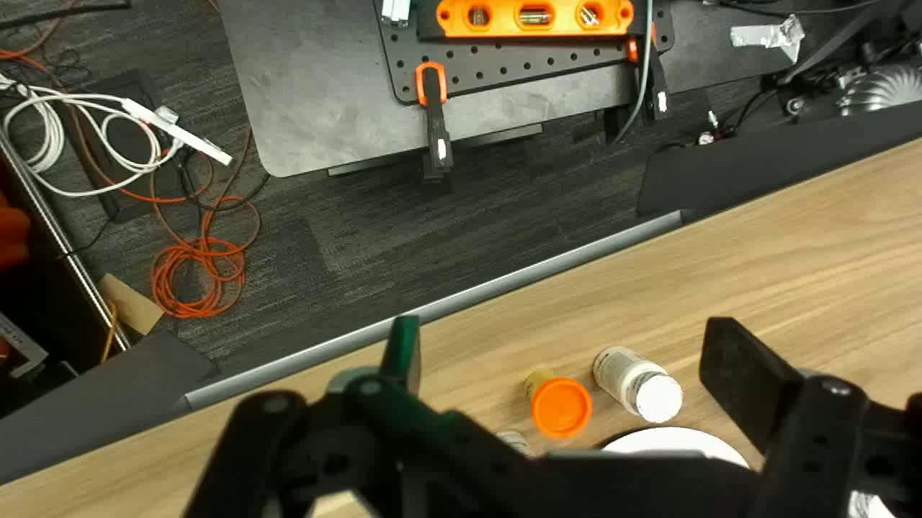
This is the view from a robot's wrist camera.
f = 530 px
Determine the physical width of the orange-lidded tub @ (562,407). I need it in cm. 5.3 cm.
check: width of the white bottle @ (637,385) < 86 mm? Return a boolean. True
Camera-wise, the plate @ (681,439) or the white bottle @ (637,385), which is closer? The white bottle.
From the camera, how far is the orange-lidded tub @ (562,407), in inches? 17.6 in.
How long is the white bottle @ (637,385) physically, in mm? 88 mm.
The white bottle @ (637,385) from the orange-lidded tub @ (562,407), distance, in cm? 6.4 cm.
